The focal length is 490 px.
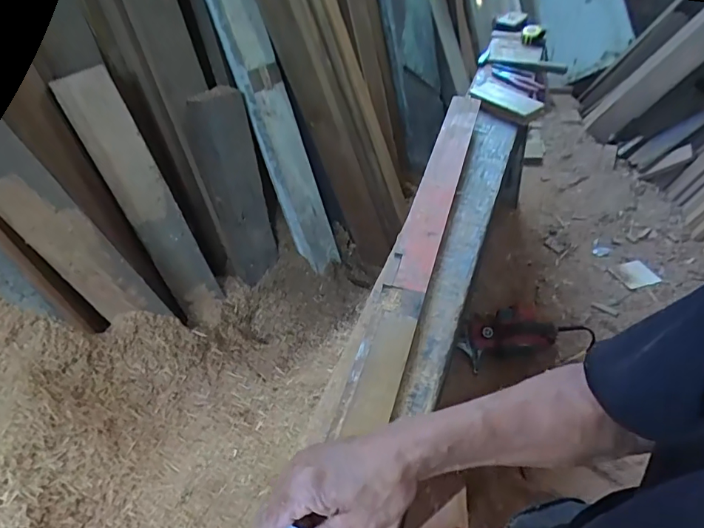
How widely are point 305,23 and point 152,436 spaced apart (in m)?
0.978

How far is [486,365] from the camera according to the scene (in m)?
1.568

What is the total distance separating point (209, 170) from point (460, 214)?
0.633 metres

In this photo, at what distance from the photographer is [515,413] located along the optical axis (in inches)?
15.71

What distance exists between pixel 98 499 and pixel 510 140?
1315 millimetres

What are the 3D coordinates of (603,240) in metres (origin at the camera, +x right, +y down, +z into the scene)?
(1.093, -0.101, 2.108)

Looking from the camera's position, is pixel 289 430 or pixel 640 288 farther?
pixel 640 288

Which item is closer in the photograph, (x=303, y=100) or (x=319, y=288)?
(x=303, y=100)

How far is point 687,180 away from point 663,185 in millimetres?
100

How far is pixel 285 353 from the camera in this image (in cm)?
133.7

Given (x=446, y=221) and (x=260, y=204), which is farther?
(x=260, y=204)

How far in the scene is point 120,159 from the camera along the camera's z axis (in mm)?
1070

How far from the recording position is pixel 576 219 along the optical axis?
2.237 metres

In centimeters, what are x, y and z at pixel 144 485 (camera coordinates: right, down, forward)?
(-40.2, 42.9, 94.1)

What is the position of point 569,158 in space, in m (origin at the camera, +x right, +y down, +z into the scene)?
(1.195, -0.578, 2.665)

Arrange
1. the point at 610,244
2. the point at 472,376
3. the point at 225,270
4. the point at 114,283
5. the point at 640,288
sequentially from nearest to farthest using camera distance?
1. the point at 114,283
2. the point at 225,270
3. the point at 472,376
4. the point at 640,288
5. the point at 610,244

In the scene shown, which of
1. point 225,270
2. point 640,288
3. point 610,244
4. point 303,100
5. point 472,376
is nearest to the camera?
point 303,100

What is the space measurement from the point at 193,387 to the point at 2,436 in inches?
15.57

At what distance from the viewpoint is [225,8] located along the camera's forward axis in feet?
3.539

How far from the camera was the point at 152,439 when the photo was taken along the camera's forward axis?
3.343 feet

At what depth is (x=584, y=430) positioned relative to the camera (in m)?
0.403

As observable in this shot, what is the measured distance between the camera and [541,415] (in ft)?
1.294

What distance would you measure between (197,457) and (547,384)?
2.712 feet
